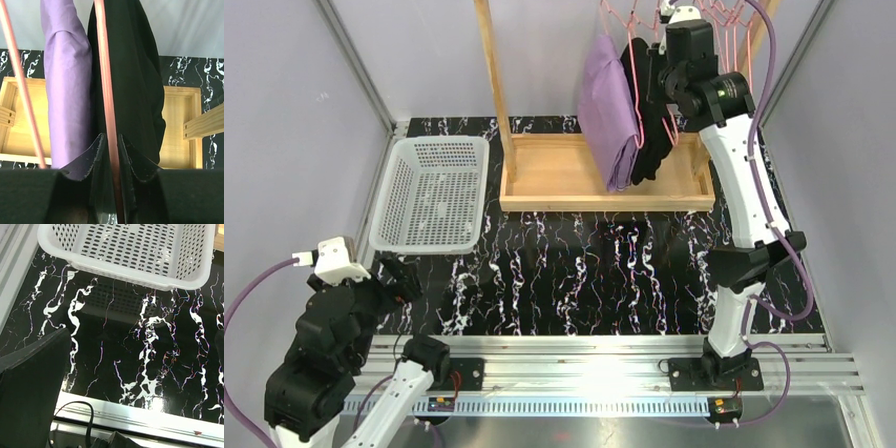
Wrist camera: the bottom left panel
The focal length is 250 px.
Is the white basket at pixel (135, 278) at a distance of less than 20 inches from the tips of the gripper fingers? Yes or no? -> yes
